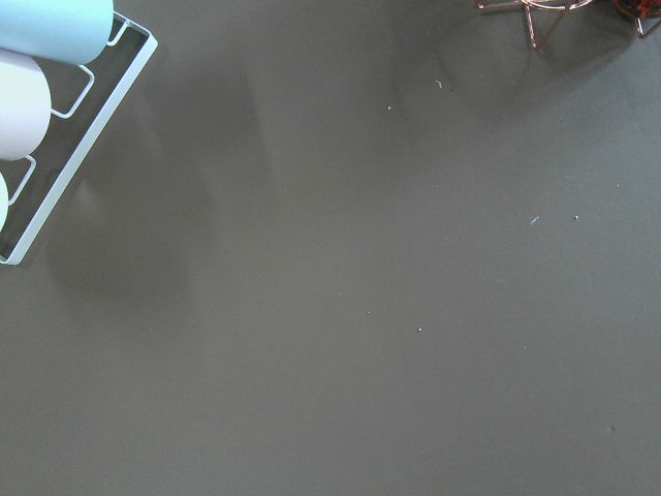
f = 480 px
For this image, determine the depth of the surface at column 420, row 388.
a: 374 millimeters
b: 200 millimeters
a
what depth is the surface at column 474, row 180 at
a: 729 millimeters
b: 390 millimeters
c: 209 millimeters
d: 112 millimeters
b
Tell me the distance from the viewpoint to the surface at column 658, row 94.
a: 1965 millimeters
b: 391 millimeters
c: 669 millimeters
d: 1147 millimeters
b
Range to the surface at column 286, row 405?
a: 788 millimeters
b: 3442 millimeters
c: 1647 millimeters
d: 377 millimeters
d
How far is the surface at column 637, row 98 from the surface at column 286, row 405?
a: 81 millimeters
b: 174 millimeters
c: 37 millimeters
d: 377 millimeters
d
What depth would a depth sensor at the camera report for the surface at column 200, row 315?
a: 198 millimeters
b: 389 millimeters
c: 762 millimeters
b
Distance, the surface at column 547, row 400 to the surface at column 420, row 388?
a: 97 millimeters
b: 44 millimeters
a
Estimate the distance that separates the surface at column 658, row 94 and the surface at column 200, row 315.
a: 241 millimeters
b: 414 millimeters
b
